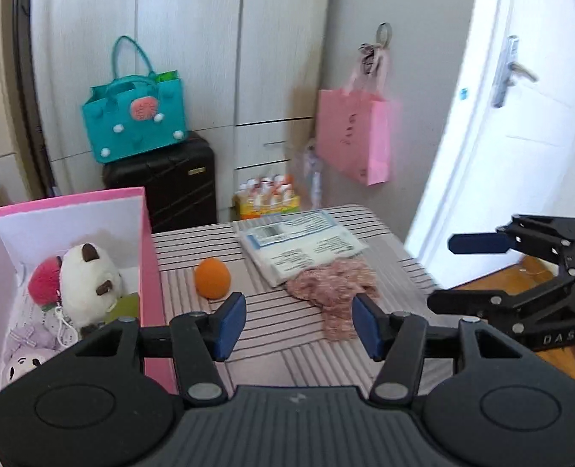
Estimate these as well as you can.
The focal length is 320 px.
**Question:** How much is the distance from the point at 329,4 to the point at 66,140?
a. 110.2 cm b. 240.0 cm
**Answer:** a.

**Question:** Say the depth of the point at 158,335.
a. 9.2 cm b. 4.6 cm c. 37.9 cm d. 18.7 cm
**Answer:** a.

**Question:** So how far away from us is the point at 84,68 in this picture?
a. 162.9 cm b. 357.7 cm c. 785.5 cm d. 74.2 cm
**Answer:** d.

**Question:** Say which is nearer to the lens: the point at 131,145 or the point at 71,279.
a. the point at 71,279 b. the point at 131,145
**Answer:** a.

**Question:** what depth is the point at 66,140 at
a. 269.1 cm b. 150.5 cm c. 84.1 cm d. 481.3 cm
**Answer:** c.

